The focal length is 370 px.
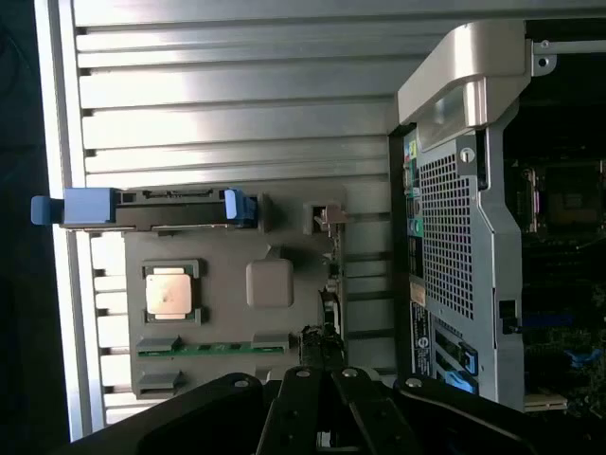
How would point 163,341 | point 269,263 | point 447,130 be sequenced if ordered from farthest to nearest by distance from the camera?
point 163,341, point 447,130, point 269,263

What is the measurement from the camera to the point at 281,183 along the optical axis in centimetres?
37.3

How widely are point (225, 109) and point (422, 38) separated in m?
0.21

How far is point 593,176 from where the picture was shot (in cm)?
36.0

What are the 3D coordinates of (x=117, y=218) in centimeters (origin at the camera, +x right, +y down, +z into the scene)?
(-10.9, -0.8, 21.8)

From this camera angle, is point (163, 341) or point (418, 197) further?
point (163, 341)

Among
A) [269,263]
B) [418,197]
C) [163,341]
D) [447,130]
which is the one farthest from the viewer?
[163,341]

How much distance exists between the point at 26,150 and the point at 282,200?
114.6 cm

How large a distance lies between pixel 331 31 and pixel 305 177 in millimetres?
147

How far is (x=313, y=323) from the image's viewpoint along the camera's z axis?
37.4 cm

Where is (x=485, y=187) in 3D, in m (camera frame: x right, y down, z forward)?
(0.112, -0.027, 0.227)

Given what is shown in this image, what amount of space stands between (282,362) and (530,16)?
42.6 centimetres

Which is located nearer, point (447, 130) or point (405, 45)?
point (447, 130)

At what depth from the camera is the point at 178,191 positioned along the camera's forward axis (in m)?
0.22

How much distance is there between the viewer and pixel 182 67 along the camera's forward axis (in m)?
0.37

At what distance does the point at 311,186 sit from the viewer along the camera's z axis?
0.37m

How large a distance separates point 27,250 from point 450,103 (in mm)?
1327

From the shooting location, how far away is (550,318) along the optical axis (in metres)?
0.36

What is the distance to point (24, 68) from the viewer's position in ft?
3.69

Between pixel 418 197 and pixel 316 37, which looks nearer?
pixel 418 197

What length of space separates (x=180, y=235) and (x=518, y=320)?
291 millimetres

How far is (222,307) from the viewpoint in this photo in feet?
1.21

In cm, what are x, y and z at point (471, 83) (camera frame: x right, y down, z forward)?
(9.8, -8.6, 21.5)
